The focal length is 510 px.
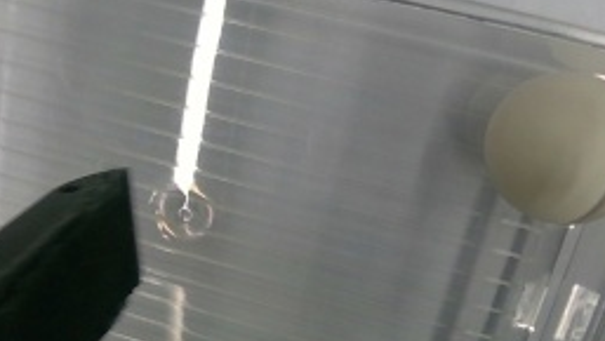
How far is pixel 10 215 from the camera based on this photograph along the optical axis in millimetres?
204

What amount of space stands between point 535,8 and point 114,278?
0.454 feet

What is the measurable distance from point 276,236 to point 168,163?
46 millimetres

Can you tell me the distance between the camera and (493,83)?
15.7 cm

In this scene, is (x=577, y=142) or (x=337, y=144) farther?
(x=337, y=144)

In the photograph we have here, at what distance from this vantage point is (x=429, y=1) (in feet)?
0.51

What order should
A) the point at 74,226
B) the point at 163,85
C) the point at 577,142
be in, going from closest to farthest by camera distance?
the point at 74,226, the point at 577,142, the point at 163,85

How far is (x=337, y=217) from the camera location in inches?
7.03

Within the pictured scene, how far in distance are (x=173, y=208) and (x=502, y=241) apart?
0.12m

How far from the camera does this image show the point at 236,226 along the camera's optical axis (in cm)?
18.7

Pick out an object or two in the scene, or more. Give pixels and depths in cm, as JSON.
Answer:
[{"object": "ball", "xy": [559, 146], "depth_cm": 11.8}]

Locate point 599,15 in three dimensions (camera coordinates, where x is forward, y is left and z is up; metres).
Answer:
(0.147, -0.090, 0.047)

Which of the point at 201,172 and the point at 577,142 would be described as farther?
the point at 201,172

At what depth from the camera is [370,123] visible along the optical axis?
167 mm

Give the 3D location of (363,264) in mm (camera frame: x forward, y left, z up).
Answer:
(181, -22, -33)

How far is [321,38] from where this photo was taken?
163 millimetres

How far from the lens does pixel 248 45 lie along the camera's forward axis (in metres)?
0.17

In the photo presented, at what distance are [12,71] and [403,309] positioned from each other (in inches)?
6.42
